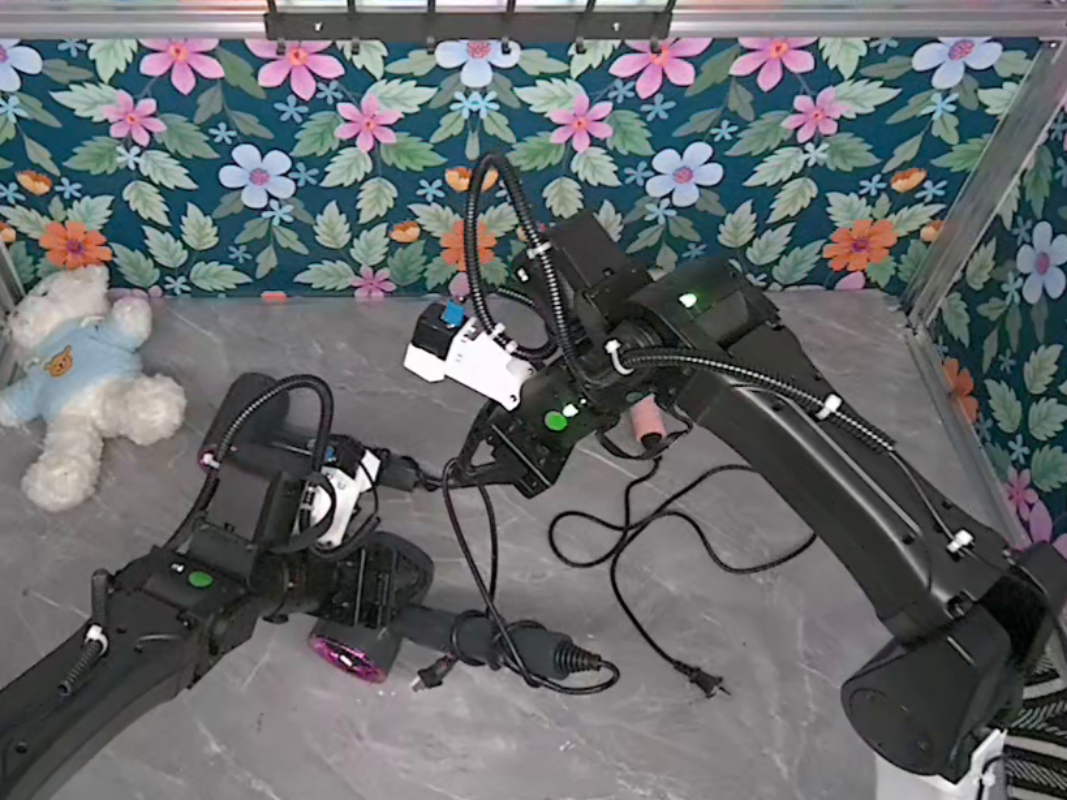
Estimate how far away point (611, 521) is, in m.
1.019
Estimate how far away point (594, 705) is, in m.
0.904
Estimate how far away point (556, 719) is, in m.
0.890
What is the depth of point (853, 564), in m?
0.512
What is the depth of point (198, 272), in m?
1.231
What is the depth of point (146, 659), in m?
0.554
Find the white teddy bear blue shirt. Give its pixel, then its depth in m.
(85, 377), 1.052 m
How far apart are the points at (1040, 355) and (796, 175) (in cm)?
32.8
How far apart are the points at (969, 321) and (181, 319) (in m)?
0.981
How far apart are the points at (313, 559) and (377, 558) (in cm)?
5.0
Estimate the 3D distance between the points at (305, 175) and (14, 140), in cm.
32.6
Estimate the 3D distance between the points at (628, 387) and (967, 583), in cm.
20.1
